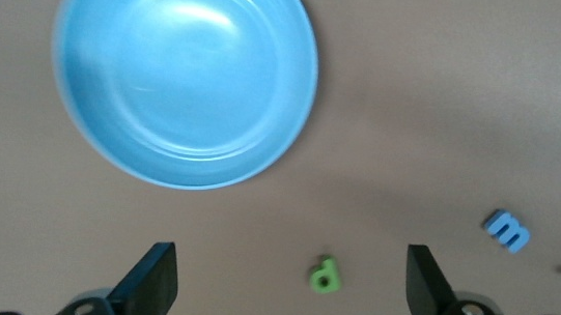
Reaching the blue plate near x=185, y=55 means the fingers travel ten centimetres to the left, ten centimetres up and seventeen centimetres forward.
